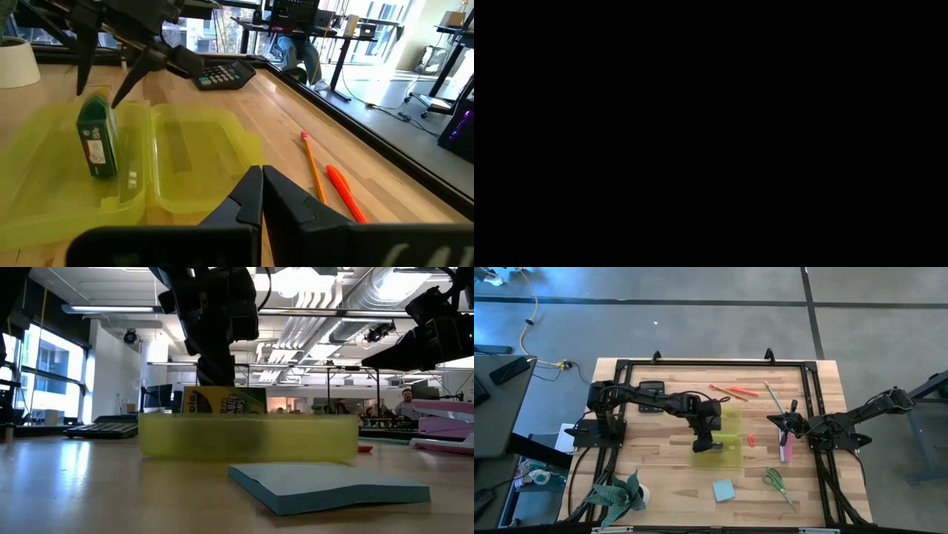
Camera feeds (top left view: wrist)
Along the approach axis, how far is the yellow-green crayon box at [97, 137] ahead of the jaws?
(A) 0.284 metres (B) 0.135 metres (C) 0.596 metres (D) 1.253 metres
(B)
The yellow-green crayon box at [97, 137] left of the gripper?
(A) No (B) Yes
(B)
